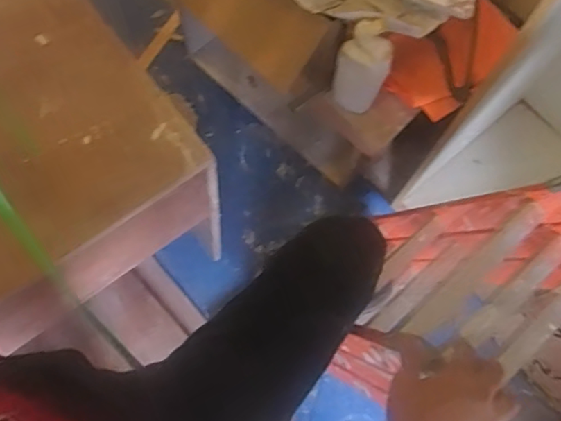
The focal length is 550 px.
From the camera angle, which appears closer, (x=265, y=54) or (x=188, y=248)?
(x=265, y=54)

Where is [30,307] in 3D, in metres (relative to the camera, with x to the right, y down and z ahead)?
(-0.438, 0.168, 0.978)

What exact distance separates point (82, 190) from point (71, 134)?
0.363 ft

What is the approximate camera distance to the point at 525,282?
0.750 m

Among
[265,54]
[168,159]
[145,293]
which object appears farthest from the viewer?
[145,293]

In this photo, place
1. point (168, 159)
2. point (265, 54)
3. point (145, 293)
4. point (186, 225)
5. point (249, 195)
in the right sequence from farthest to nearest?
point (249, 195) → point (145, 293) → point (186, 225) → point (265, 54) → point (168, 159)

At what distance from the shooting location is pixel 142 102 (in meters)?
1.016

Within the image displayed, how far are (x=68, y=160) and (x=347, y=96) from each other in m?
0.556

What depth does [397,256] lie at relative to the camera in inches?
40.32

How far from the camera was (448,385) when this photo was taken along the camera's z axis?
0.527m

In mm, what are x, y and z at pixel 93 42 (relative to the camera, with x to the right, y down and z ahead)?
(-363, -327, 1048)

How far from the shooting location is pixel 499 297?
75.2 centimetres

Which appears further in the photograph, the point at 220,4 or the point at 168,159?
the point at 220,4

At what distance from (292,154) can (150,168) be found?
915 mm

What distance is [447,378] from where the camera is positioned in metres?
0.535

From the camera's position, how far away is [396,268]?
1029 mm

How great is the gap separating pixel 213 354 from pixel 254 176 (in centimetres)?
118.0

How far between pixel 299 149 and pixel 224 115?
0.282 metres

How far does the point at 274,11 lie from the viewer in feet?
3.551

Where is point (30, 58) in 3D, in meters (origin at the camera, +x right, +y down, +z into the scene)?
(-0.478, -0.292, 1.034)

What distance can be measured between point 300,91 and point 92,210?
509 mm

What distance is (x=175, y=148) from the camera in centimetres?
100.7
